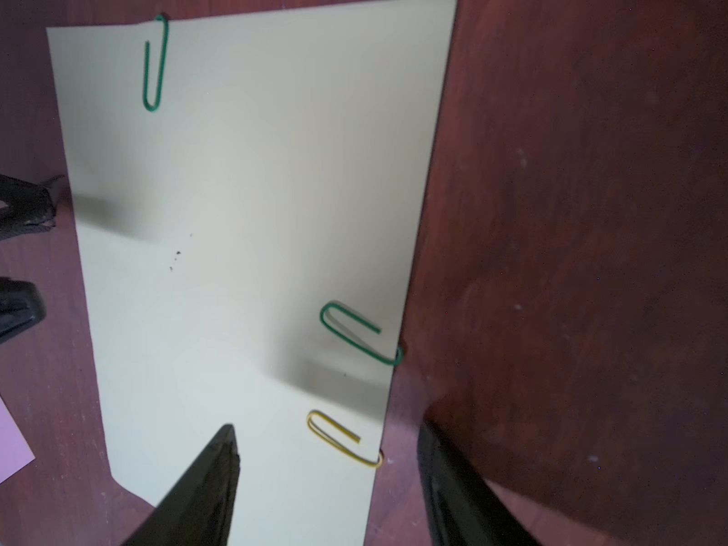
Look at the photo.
A string stretched from the surface at [277, 308] to the surface at [536, 42] would measure 9.6 centimeters.
Between the surface at [536, 42] and the surface at [277, 308], the one that lies farther from the camera is the surface at [277, 308].
Looking at the surface at [199, 138] and the surface at [641, 119], what sits nearer the lens is the surface at [641, 119].
A string stretched from the surface at [260, 257] to the surface at [161, 76] would measure 6.7 centimeters.
A straight line from the surface at [199, 138] to the surface at [603, 292] would be 12.2 centimeters long.
